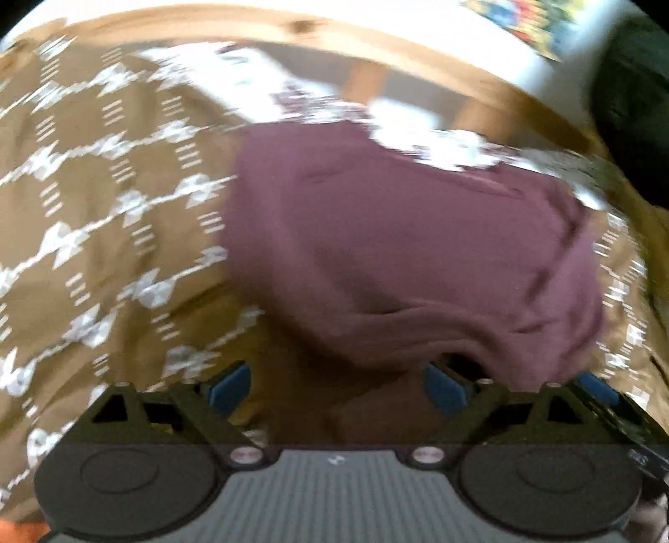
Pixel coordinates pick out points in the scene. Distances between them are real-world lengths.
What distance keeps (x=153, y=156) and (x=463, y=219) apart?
309 millimetres

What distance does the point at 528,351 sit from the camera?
10.57 inches

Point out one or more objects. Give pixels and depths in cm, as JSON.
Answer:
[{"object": "brown patterned blanket", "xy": [104, 217], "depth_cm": 18.7}]

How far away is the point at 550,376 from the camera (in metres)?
0.256

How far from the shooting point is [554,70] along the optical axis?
36.0cm

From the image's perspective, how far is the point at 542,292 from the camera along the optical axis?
0.294m

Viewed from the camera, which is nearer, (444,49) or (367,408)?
(367,408)

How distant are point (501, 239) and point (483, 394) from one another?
0.269 m

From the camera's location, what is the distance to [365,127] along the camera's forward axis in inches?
14.30

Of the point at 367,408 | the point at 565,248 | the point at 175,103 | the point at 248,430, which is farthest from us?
the point at 565,248

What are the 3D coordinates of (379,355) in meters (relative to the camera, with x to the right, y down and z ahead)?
(0.031, 0.048, 0.224)

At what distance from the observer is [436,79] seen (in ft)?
1.174

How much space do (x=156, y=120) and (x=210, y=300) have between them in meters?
0.194

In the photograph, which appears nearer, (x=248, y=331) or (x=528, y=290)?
(x=248, y=331)

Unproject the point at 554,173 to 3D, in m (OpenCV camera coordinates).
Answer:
(0.341, -0.184, 0.373)

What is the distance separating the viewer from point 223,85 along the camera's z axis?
285mm

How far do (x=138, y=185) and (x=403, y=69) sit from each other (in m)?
0.371

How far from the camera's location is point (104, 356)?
0.165 meters
